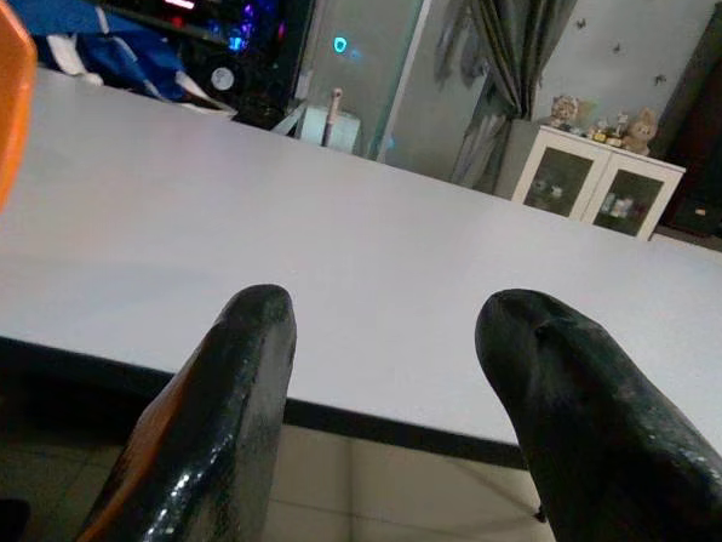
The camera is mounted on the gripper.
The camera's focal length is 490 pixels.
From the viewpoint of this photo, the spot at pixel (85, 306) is 22.0 cm away.
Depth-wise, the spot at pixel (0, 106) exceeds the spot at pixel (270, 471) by 12.0 cm.
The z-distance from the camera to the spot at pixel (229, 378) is 6.5 cm.
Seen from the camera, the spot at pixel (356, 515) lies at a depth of 102.0 cm.
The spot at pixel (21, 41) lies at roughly 20.4 cm from the camera.
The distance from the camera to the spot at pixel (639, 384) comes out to 6.7 cm.
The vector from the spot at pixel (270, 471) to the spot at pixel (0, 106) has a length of 20.8 cm.
